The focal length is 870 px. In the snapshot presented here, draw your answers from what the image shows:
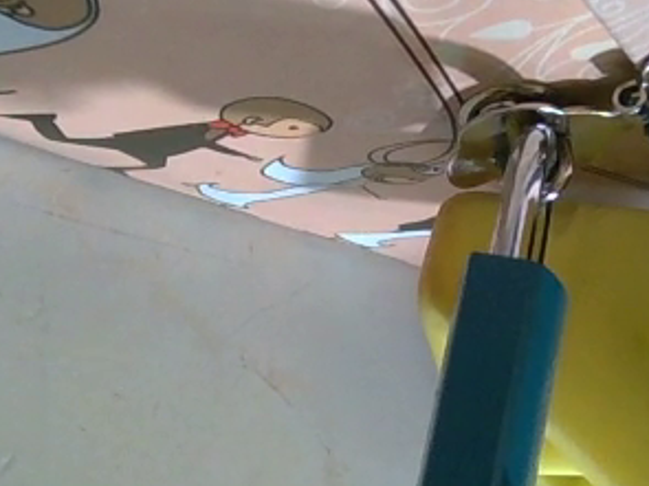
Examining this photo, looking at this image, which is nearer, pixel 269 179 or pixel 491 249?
pixel 491 249

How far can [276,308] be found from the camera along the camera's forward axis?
0.145 meters

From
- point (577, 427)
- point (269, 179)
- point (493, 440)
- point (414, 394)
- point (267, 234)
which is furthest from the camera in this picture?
point (414, 394)

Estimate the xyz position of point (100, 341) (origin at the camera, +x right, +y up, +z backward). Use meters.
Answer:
(-0.029, -0.013, -0.115)

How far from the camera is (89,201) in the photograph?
118 mm

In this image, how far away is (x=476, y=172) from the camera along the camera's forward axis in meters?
0.116

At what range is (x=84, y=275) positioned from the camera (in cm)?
11.5

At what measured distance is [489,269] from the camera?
9.1 centimetres

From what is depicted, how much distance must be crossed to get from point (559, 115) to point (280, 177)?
0.138 feet

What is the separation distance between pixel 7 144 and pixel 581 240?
0.237 feet

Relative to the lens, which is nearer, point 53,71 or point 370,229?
point 53,71

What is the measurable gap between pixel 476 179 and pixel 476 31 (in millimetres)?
35

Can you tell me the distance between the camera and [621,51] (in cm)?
9.0

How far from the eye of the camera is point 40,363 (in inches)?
4.23

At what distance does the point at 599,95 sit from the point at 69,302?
7.0cm

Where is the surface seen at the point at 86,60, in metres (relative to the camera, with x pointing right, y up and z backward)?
(-0.024, 0.018, -0.091)

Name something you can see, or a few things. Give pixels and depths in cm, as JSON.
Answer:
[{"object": "padlock", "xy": [493, 383], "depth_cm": 8.7}]

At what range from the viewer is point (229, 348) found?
13.4cm
